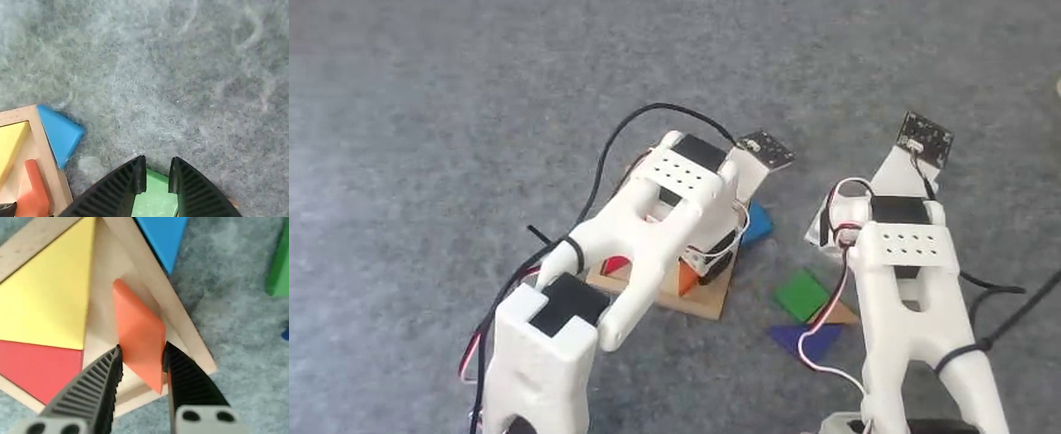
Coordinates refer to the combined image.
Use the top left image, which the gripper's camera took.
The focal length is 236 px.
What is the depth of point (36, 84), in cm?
17.0
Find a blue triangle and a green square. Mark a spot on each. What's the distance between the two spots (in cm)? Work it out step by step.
Blue triangle: pixel (60, 133), depth: about 16.6 cm
Green square: pixel (155, 205), depth: about 16.5 cm
Difference in the image plane: about 8.3 cm
Depth difference = 16.6 - 16.5 = 0.1 cm
Straight-line distance = sqrt(difference in the image plane^2 + depth difference^2) = sqrt(8.3^2 + 0.1^2) = 8.3 cm
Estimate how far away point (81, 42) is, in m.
0.159
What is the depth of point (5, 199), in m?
0.193
